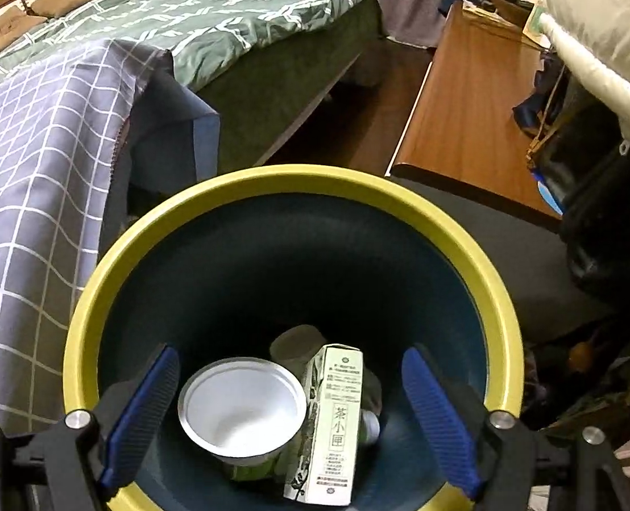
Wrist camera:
<question>Could you estimate how far the spot at pixel x=386, y=22 is from the camera in meters?</question>
<answer>2.157 m.</answer>
<question>From where this photo was taken, how far away is the spot at pixel x=398, y=18 in meters?</question>
<answer>2.100 m.</answer>
<question>Say how far the spot at pixel x=142, y=37 is from the spot at pixel x=410, y=290. I need it in meters.</question>
<answer>1.129 m.</answer>
<question>Looking from the camera, how much further away is the spot at pixel x=148, y=12 than the spot at pixel x=378, y=275 in meters?</question>
<answer>0.930 m.</answer>
<question>Estimate how far from the lens the spot at pixel x=410, y=290 is. I need it in meters.</question>
<answer>0.228 m.</answer>
<question>distance camera the spot at pixel x=348, y=160
I need it in meters.</question>
<answer>1.407 m.</answer>
